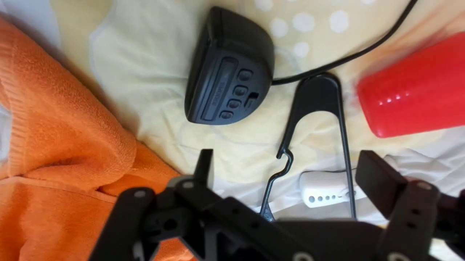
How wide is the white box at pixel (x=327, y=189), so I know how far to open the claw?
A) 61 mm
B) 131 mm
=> A
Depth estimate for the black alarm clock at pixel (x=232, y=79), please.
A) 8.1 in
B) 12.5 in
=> A
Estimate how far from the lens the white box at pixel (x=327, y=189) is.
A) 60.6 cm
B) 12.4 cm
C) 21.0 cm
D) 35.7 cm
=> D
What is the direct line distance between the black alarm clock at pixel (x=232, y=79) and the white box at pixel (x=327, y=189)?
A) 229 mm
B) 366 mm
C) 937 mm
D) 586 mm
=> A
